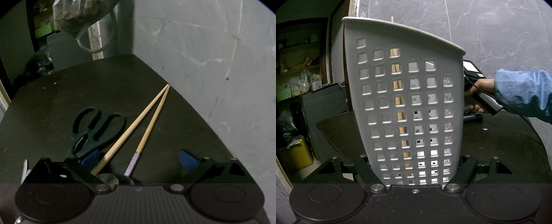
Taking depth into account, what's the distance between the dark table near x=51, y=107 and the grey marbled wall near x=207, y=60?
A: 30.8 cm
B: 6.7 cm
C: 14.4 cm
A
Which is nearer in depth, the dark table near x=51, y=107 or the grey marbled wall near x=207, y=60?
A: the grey marbled wall
B: the dark table
A
Compared with point x=79, y=184, is point x=140, y=153 closer to the camera?
A: Yes
B: No
B
